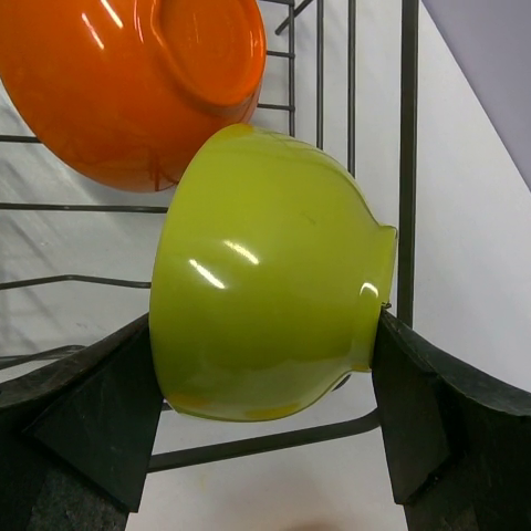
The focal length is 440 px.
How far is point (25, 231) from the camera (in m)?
0.236
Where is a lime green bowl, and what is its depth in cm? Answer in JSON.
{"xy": [266, 277], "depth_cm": 11.5}
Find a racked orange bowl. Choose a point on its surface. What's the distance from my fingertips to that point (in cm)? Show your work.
Where the fingertips would meet: pixel (269, 317), depth ≈ 14.9 cm
Racked orange bowl: pixel (111, 89), depth ≈ 15.0 cm
Forward = object depth − fingertip depth = 15.0 − 14.9 = 0.1 cm
Right of the fingertips ≈ -5.5 cm
Down from the fingertips ≈ -7.9 cm
Total distance = √(forward² + right² + down²) = √(0.1² + (-5.5)² + (-7.9)²) = 9.6 cm
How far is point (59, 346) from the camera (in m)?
0.245
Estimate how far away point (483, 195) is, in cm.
33.3
